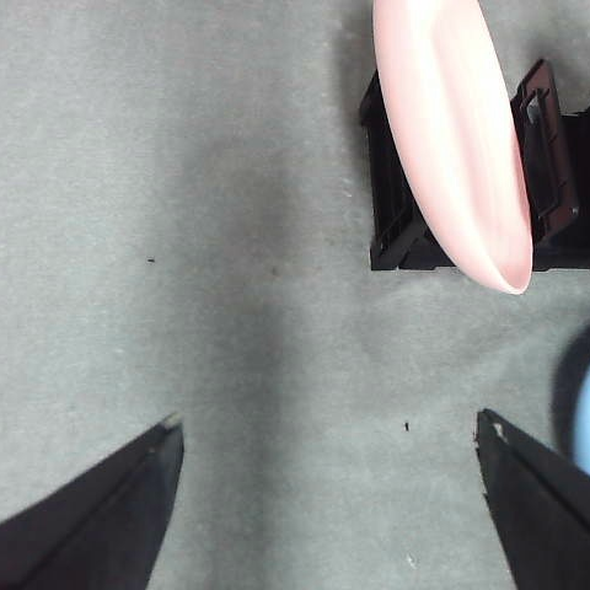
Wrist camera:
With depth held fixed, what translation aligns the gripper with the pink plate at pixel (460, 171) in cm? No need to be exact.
right by 6 centimetres / up by 4 centimetres
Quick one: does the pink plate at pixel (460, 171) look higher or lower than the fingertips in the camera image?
higher
